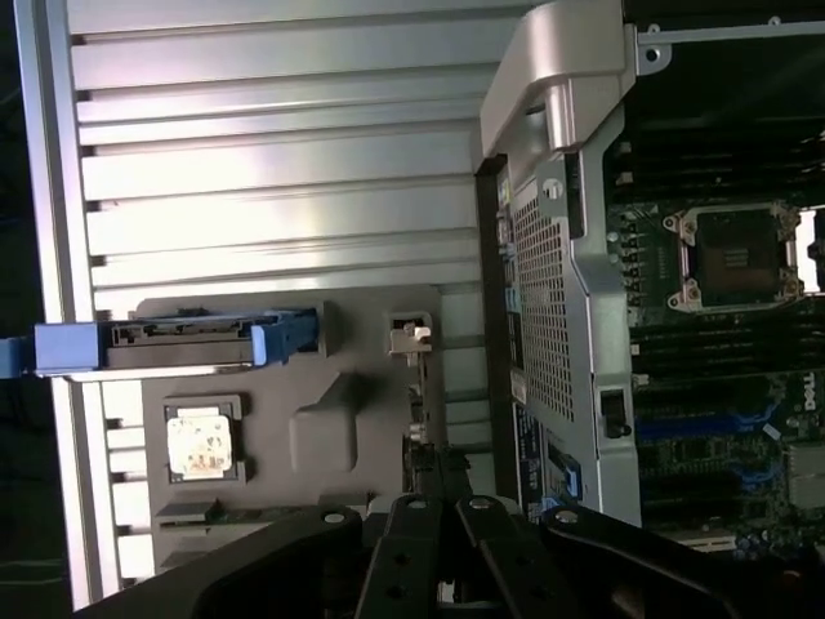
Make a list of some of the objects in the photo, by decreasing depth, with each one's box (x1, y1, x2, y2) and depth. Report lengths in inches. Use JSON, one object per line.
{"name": "gray foam tray", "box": [137, 286, 446, 566], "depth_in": 14.4}
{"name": "green motherboard", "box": [605, 123, 825, 558], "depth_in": 14.0}
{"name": "CPU processor", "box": [663, 204, 804, 313], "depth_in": 13.9}
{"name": "CPU processor", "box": [164, 396, 246, 484], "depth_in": 13.7}

